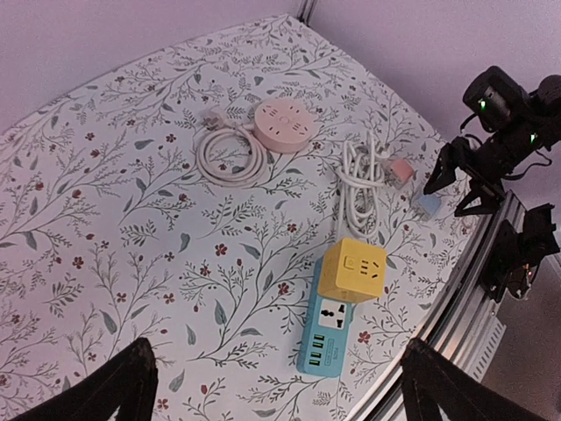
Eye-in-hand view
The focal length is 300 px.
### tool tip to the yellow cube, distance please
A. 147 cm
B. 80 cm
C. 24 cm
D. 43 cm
C

